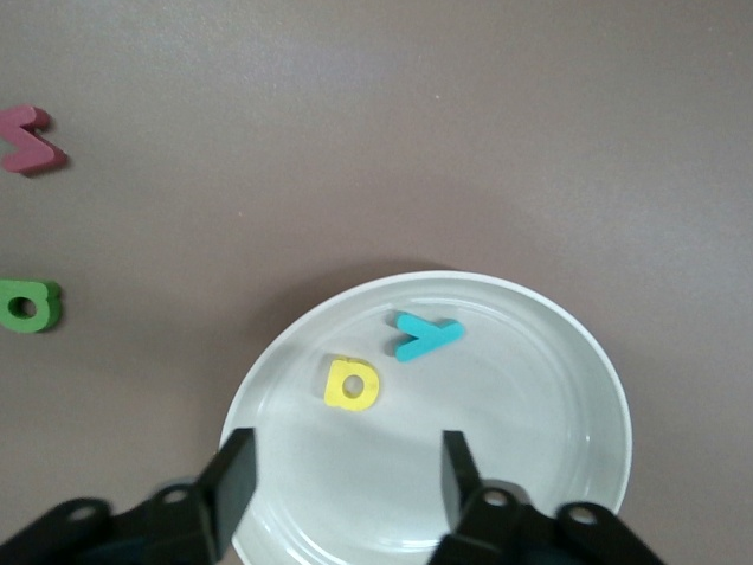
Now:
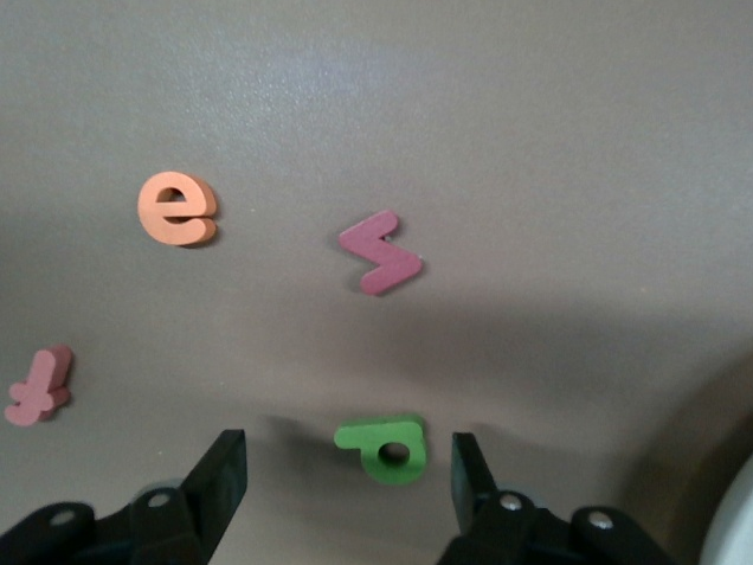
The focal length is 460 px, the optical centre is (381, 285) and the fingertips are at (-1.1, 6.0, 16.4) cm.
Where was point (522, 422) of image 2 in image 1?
[141, 298]
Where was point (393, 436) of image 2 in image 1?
[22, 292]
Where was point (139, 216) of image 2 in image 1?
out of view
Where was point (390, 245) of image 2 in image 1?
[31, 135]
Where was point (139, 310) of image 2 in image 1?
out of view
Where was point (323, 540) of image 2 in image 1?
out of view
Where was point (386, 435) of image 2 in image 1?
[16, 291]
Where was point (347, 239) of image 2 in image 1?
out of view
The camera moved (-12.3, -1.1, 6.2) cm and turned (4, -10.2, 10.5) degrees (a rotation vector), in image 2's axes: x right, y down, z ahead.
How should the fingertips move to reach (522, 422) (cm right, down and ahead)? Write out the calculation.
Match in image 1: (141, 298)
Lens distortion: small
With the camera's turn undone = (141, 298) rotated by (-4, 10.2, -10.5) degrees = (244, 362)
Parallax in x = 244 - 522 = -278 px
Pixels from centre = 244 - 381 = -137 px
Depth = (focal length × move right - pixels from centre × move ahead) / parallax = (460 × (-12.3) - (-137) × 6.2) / (-278) = (-5658 - (-849.4)) / (-278) = -4808.6 / (-278) = 17.3 cm
Right of the camera = (x - centre x) × depth / focal length = (522 - 381) × 17.3 / 460 = 5.3 cm
Down from the camera = (y - centre y) × depth / focal length = (422 - 285) × 17.3 / 460 = 5.2 cm
From the fingertips = (right, down, depth) - fingertips = (5.3, 5.2, 17.3) - (-1.1, 6.0, 16.4) = (6.4, -0.8, 0.9) cm
Between the fingers? no
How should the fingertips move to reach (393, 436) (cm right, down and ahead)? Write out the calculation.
Match in image 1: (22, 292)
Lens distortion: small
With the camera's turn undone = (22, 292) rotated by (-4, 10.2, -10.5) degrees = (145, 373)
Parallax in x = 145 - 393 = -248 px
Pixels from centre = 145 - 381 = -236 px
Depth = (focal length × move right - pixels from centre × move ahead) / parallax = (460 × (-12.3) - (-236) × 6.2) / (-248) = (-5658 - (-1463.2)) / (-248) = -4194.8 / (-248) = 16.9 cm
Right of the camera = (x - centre x) × depth / focal length = (393 - 381) × 16.9 / 460 = 0.4 cm
Down from the camera = (y - centre y) × depth / focal length = (436 - 285) × 16.9 / 460 = 5.5 cm
From the fingertips = (right, down, depth) - fingertips = (0.4, 5.5, 16.9) - (-1.1, 6.0, 16.4) = (1.5, -0.5, 0.5) cm
Between the fingers? maybe
